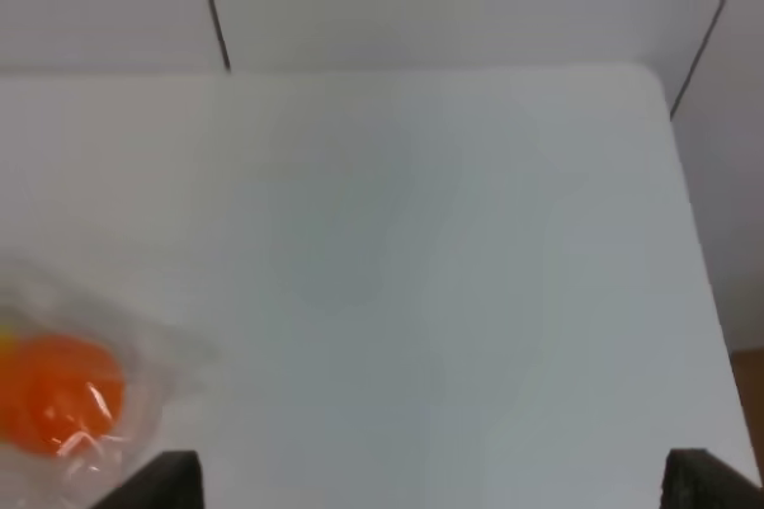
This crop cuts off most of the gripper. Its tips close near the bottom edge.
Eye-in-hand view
Operator: What is the fingertip distance to the orange fruit at pixel (57, 395)?
A: 17 in
B: 37 in
Robot: A
